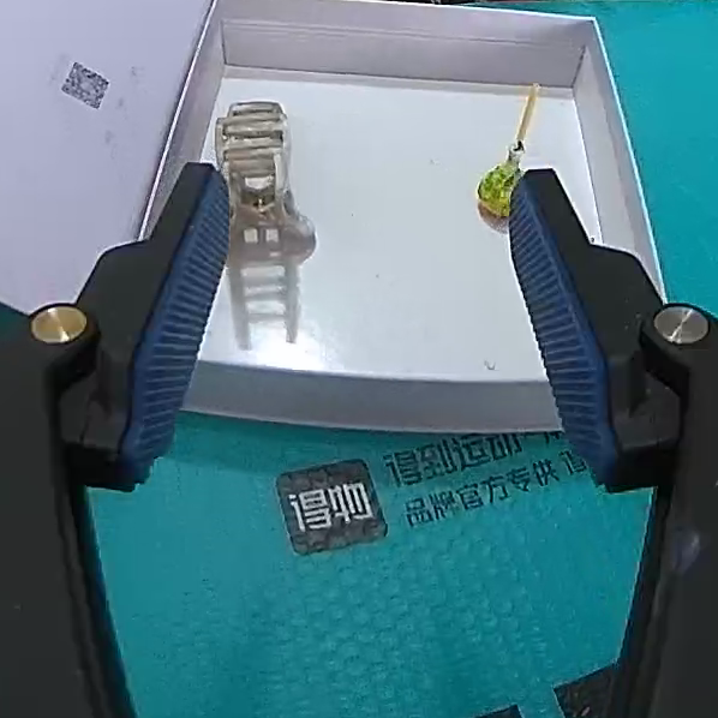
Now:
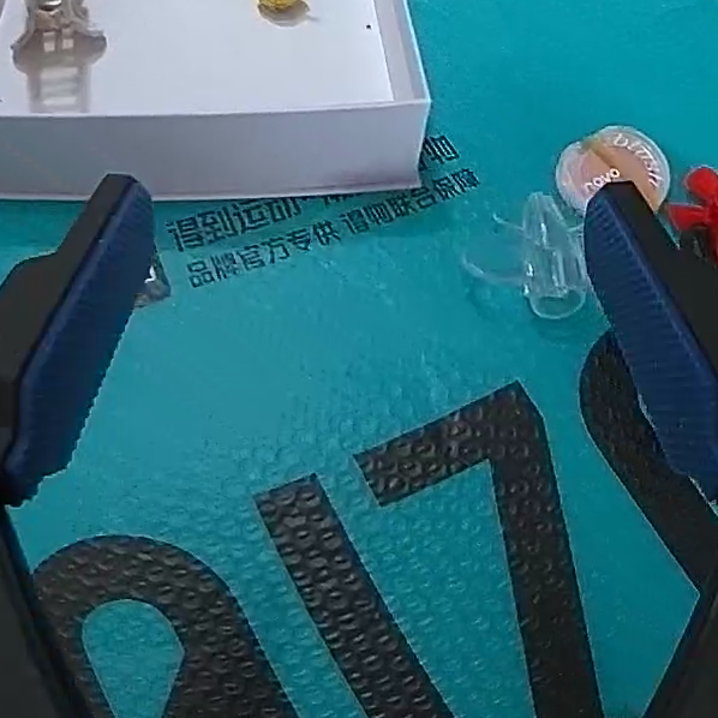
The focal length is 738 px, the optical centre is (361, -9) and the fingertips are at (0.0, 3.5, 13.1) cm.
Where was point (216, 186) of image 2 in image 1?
[441, 424]
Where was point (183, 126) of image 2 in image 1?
[403, 351]
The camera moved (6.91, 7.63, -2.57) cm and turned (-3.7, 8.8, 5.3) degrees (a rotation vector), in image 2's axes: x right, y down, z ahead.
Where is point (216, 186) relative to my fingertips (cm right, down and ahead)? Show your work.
Match in image 1: (441, 424)
Lens distortion: too large to triangulate
Estimated depth: about 30.8 cm
Right of the camera: about -6.3 cm
Down from the camera: about 8.5 cm
Offset = (right, down, depth) - fingertips = (-6.3, 8.5, 30.8) - (0.0, 3.5, 13.1) = (-6.3, 5.0, 17.7) cm
Between the fingers? no
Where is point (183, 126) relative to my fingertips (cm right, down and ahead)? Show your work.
Match in image 1: (403, 351)
Lens distortion: too large to triangulate
Estimated depth: about 28.1 cm
Right of the camera: about -7.0 cm
Down from the camera: about 5.3 cm
Offset = (right, down, depth) - fingertips = (-7.0, 5.3, 28.1) - (0.0, 3.5, 13.1) = (-7.0, 1.8, 15.0) cm
Between the fingers? no
